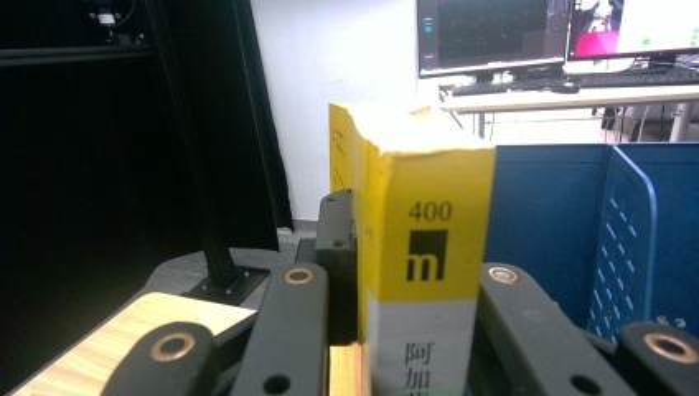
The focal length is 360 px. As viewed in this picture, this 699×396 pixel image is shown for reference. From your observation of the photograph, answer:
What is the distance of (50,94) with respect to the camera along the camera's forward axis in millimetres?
1122

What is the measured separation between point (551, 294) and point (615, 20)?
62.39 inches

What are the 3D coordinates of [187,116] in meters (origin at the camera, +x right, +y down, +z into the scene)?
(-0.642, -0.322, 1.419)

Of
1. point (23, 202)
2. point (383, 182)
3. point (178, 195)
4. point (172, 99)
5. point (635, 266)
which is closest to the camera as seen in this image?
point (383, 182)

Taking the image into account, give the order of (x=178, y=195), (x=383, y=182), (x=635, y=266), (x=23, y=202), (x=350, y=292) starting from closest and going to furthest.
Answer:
1. (x=383, y=182)
2. (x=350, y=292)
3. (x=635, y=266)
4. (x=23, y=202)
5. (x=178, y=195)

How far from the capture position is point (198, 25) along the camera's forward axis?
1.310 m

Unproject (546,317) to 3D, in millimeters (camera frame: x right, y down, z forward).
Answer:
(34, 20, 61)

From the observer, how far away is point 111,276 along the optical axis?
4.418 ft

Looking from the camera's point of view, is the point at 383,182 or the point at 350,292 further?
the point at 350,292

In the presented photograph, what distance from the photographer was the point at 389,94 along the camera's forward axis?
1664 mm

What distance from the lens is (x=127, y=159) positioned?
1.395 m

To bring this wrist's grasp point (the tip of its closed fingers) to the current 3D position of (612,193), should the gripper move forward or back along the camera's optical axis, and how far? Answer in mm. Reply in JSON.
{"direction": "forward", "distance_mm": 120}

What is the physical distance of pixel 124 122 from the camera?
1373 mm

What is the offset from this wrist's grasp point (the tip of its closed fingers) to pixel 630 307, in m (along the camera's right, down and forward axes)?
(0.146, 0.054, 0.082)

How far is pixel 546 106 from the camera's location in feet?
4.241

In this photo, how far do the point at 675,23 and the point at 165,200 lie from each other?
2.112 meters

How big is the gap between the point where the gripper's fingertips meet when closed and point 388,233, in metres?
0.061

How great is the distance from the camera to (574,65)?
149.5cm

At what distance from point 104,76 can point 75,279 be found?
72.5 centimetres

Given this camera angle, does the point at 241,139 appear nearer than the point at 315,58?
Yes

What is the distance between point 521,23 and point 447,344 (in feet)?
5.768

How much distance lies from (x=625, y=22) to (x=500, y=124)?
632 mm

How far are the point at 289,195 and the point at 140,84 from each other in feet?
3.062

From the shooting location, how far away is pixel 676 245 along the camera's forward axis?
0.820 ft

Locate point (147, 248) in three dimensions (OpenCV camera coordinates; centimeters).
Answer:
(-84.2, 21.3, 149.3)

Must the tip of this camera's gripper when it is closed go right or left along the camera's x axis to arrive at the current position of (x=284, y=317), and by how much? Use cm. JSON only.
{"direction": "left", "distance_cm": 2.0}
